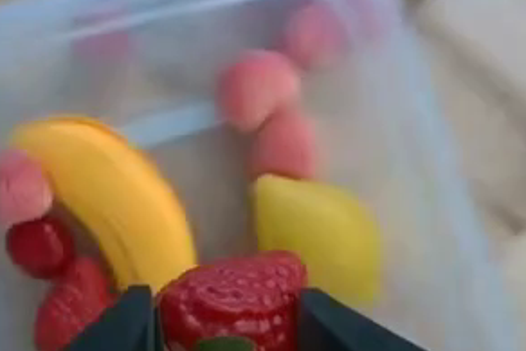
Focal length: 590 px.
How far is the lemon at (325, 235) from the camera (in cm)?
22.2
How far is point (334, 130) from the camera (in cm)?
26.4
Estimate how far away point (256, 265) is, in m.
0.109
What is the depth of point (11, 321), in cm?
22.9
